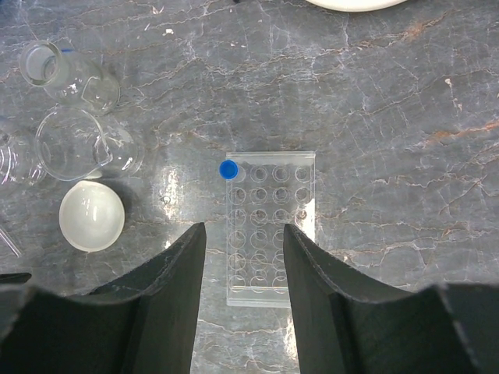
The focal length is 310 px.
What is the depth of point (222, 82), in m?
0.293
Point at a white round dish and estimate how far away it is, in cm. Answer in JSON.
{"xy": [92, 210], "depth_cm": 29.0}
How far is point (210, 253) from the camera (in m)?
0.297
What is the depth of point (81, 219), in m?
0.291
